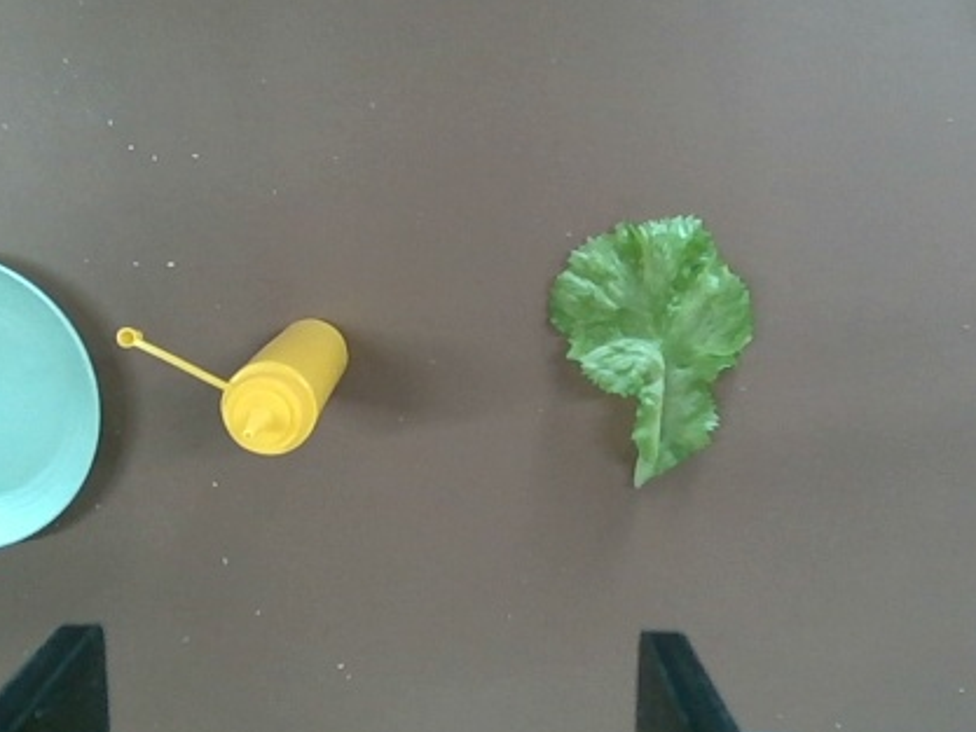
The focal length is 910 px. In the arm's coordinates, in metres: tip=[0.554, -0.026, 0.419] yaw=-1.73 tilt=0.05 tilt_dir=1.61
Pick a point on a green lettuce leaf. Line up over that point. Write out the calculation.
Green lettuce leaf: at (651, 307)
Going straight down, the gripper lands at: (452, 332)
Error right in the picture ≈ 0.124 m
Error up in the picture ≈ 0.016 m
Picture right, in the arm's axes = (cos(yaw), sin(yaw)) = (cos(-1.73), sin(-1.73)) = (-0.159, -0.987)
Picture up, in the arm's axes = (-sin(yaw), cos(yaw)) = (0.987, -0.159)
Move = error right * picture right + error up * picture up = 0.124 * (-0.159, -0.987) + 0.016 * (0.987, -0.159) = (-0.004, -0.125) m
New position = tip + move = (0.554, -0.026) + (-0.004, -0.125) = (0.550, -0.151) m
Distance to move = sqrt((-0.004)^2 + (-0.125)^2) = 0.125 m
Already lined up (within 0.02 m)? 0.125 >= 0.02, so no
